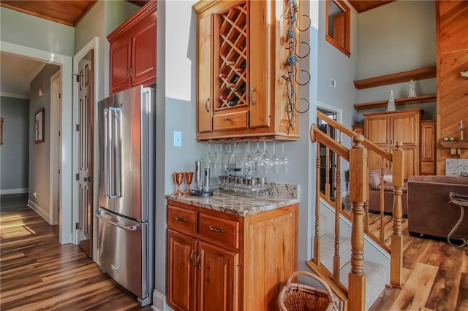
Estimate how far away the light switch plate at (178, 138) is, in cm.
211.5
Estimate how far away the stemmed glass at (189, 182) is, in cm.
209.0
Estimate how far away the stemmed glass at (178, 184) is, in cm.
203.1
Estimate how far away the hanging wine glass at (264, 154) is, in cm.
207.6
